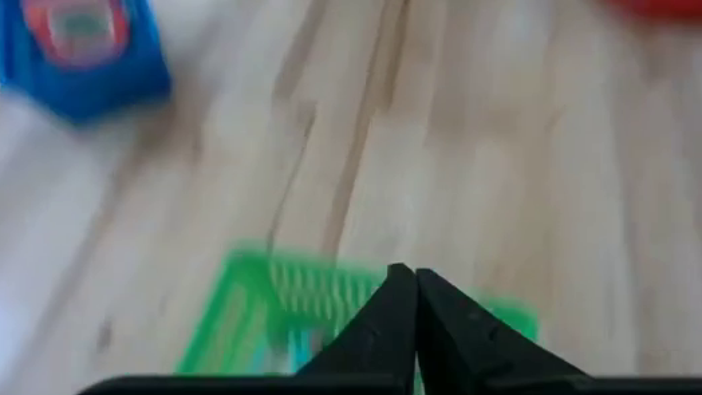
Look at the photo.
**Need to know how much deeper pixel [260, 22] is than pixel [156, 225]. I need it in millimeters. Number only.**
112

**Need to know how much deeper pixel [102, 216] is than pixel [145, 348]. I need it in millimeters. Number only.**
52

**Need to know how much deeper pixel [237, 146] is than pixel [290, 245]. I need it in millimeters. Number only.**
48

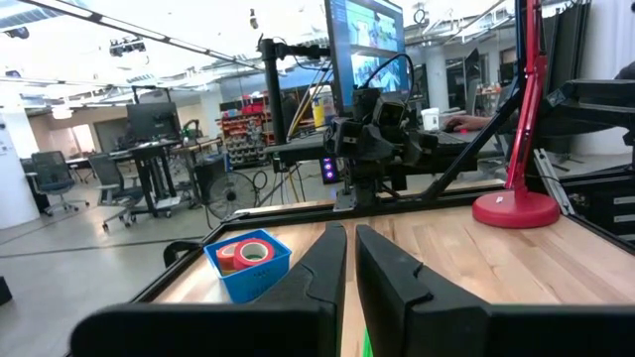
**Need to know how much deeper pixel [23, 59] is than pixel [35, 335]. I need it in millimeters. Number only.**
2435

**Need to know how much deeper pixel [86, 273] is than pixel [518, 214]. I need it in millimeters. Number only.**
2011

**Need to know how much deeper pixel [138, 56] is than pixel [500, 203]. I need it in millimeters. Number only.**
4024

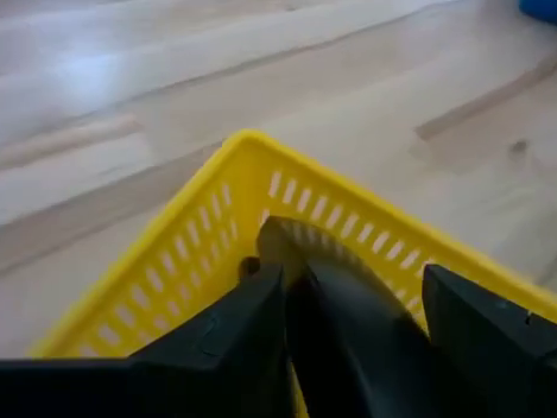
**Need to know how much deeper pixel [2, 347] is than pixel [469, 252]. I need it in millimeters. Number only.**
24

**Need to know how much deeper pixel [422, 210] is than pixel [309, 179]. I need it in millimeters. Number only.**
76

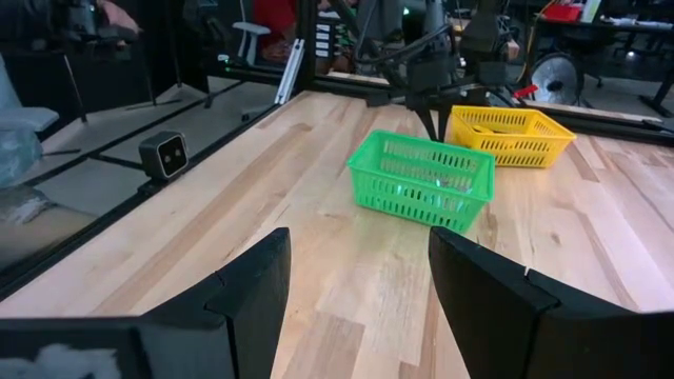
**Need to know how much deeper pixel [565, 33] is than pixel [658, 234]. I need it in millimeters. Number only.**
2724

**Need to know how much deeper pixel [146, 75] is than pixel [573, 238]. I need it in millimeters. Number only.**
2522

